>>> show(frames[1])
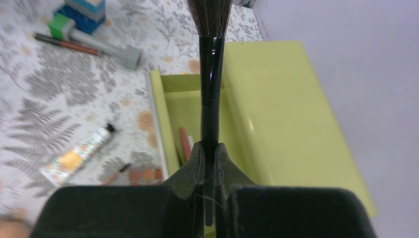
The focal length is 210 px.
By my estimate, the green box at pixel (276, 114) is 28.7 cm from the camera.
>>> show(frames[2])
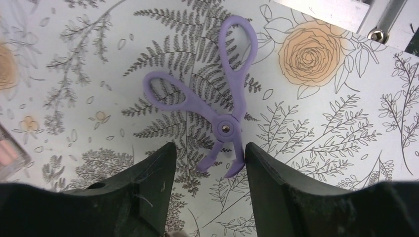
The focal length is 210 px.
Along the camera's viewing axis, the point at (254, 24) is 13.8 cm out.
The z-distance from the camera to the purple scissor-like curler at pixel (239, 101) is 14.9 cm.
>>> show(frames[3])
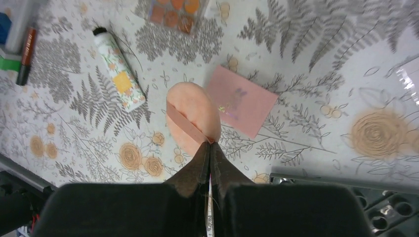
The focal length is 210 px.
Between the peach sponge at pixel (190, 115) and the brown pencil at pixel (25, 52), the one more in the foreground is the peach sponge.
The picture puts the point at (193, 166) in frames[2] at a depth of 17.1 cm.
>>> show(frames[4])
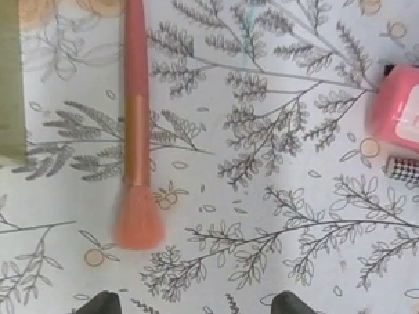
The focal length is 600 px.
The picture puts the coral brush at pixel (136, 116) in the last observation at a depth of 26.9 cm.
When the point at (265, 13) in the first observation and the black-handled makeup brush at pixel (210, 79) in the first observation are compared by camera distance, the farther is the point at (265, 13) in the first observation.
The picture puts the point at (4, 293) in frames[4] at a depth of 26.7 cm.
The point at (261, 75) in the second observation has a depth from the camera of 14.6 cm.
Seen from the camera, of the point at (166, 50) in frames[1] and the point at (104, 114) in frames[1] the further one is the point at (166, 50) in frames[1].
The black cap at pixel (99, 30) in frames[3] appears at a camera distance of 27.7 cm.
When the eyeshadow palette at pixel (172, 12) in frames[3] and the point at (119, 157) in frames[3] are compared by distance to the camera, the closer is the eyeshadow palette at pixel (172, 12) in frames[3].
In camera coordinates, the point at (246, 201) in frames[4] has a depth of 27.3 cm.
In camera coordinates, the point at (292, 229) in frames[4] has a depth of 27.2 cm.
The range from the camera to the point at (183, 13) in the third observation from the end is 14.1 cm.
